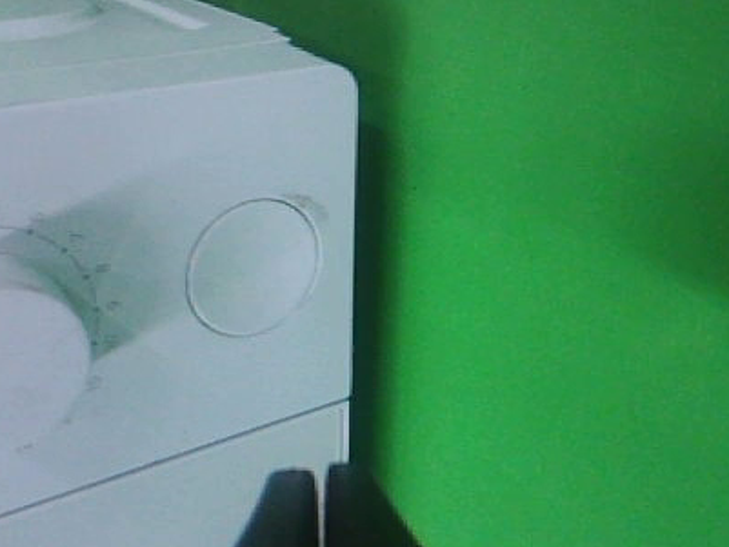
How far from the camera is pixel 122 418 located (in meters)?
0.202

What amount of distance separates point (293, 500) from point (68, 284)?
0.324 feet

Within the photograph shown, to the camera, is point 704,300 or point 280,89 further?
point 280,89

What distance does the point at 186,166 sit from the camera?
0.189 m

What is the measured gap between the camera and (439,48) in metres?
0.197

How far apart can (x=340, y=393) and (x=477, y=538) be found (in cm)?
4.8

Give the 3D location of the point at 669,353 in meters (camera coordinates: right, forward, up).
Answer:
(0.052, 0.160, -0.014)

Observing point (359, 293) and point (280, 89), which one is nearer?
point (280, 89)

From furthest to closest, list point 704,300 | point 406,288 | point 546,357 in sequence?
1. point 406,288
2. point 546,357
3. point 704,300

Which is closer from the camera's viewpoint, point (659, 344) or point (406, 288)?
point (659, 344)

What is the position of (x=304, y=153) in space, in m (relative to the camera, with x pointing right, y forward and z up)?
(-0.013, 0.202, 0.027)

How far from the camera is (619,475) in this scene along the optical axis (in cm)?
17.5

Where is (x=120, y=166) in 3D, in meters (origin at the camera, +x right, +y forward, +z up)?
(-0.049, 0.181, 0.022)

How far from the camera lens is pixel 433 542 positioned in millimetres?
237

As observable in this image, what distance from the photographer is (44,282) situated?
173mm

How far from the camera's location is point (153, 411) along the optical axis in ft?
0.675

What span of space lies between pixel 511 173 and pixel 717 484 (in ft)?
0.225

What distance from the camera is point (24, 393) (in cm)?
17.2

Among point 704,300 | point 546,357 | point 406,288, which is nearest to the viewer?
point 704,300

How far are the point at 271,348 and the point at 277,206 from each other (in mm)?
35

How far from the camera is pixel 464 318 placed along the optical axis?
0.682 feet

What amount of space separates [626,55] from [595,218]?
29 millimetres

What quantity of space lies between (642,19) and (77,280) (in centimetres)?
11.7
